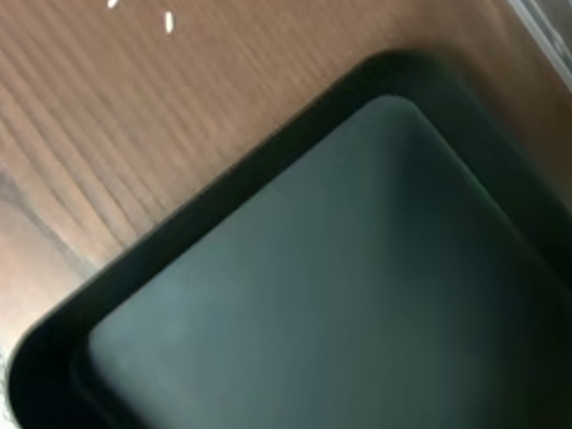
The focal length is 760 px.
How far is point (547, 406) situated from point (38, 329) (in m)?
0.198

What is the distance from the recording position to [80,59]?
1.011ft

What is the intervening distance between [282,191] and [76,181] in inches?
3.01

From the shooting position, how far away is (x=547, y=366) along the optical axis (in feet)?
0.987

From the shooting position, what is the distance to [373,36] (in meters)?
0.309

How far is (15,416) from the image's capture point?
0.298 meters

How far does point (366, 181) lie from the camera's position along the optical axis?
0.993 feet

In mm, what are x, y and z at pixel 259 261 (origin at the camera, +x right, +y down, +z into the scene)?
(-9, 18, 302)

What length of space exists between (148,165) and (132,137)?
0.040ft

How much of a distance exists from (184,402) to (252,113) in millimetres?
113

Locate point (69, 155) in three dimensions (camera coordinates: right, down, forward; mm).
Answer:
(-79, -22, 307)

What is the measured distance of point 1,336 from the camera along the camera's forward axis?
11.99 inches

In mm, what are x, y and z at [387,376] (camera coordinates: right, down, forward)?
(41, 64, 301)

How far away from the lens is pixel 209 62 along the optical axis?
12.15 inches

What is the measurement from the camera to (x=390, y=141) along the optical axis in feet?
0.995

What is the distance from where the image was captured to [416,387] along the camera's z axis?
0.300 m

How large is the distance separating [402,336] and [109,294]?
11.2 centimetres

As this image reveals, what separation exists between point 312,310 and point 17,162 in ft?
0.402
